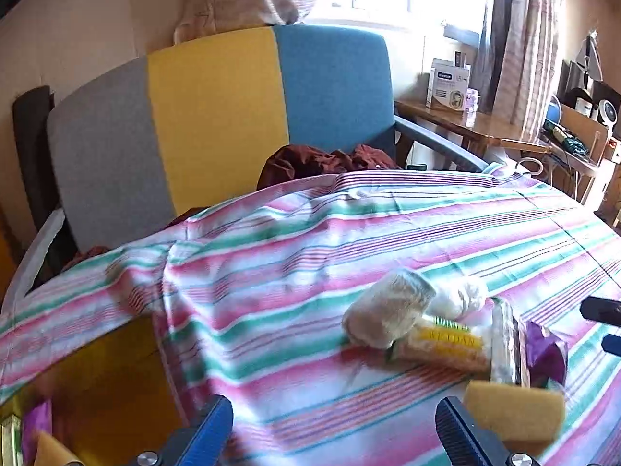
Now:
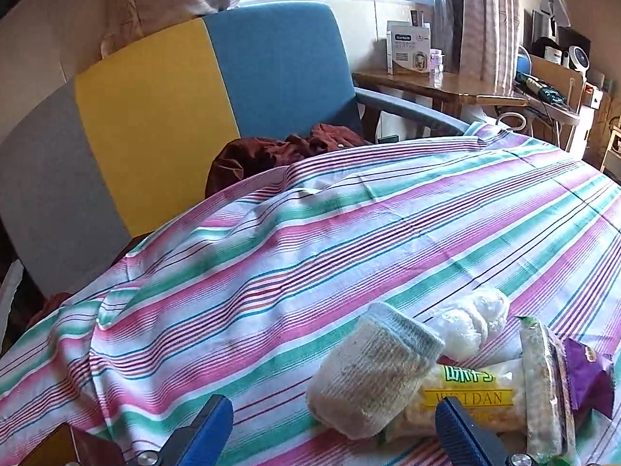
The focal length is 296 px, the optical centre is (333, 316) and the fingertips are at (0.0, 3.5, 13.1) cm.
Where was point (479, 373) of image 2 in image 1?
[459, 324]
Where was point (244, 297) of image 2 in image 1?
[298, 258]
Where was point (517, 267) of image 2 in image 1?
[501, 274]
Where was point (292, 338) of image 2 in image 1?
[332, 290]
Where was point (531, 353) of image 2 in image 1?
[497, 319]
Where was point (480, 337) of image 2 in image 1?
[463, 305]
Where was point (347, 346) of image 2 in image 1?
[375, 286]
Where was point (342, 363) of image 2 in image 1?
[372, 294]
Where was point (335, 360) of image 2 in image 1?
[367, 293]
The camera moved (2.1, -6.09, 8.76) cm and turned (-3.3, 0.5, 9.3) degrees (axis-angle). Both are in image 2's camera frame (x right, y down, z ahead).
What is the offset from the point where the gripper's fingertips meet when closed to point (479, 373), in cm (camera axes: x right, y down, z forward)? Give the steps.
Same point in image 1: (459, 324)
Lens distortion: too large to triangulate
Estimated depth ≈ 16.5 cm
Right of the camera ≈ 9.1 cm
Down from the camera ≈ 3.5 cm
Offset = (right, down, depth) − fingertips = (9.1, 3.5, 16.5) − (0.0, 3.5, 13.1) = (9.1, 0.0, 3.4) cm
Is that point where the fingertips would close? no
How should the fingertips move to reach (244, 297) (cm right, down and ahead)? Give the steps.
Same point in image 1: (298, 258)
Lens distortion: small
Corrected for the turn = (298, 258) rotated by (3.3, -0.5, -9.3) degrees = (285, 247)
Parallax in y = 247 − 297 = -50 px
Pixels from centre = 247 − 316 = -69 px
Depth = (focal length × move down − pixels from centre × move ahead) / parallax = (296 × (-6.09) − (-69) × 8.76) / (-50) = (-1802.64 − (-604.44)) / (-50) = -1198.2 / (-50) = 24.0 cm
Right of the camera ≈ -7.5 cm
Down from the camera ≈ -1.6 cm
Offset = (right, down, depth) − fingertips = (-7.5, -1.6, 24.0) − (0.0, 3.5, 13.1) = (-7.5, -5.1, 10.9) cm
Is that point where the fingertips would close? no
